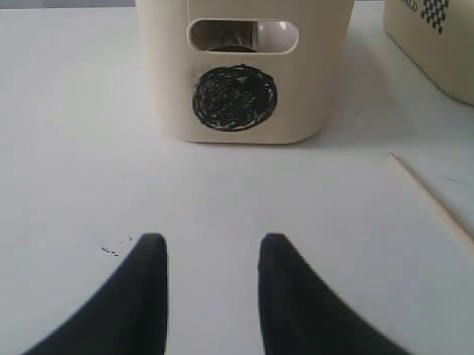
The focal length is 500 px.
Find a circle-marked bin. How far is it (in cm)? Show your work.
Location: (267, 97)
Endpoints: (140, 29), (346, 29)
Size in the image = 346 - 140 = 206 px
Physical size ≈ 15.6 cm
Distance = focal length × physical size / size in the image = 500 × 15.6 / 206 = 37.9 cm
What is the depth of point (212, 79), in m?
0.380
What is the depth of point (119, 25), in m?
0.650
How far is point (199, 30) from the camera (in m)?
0.366
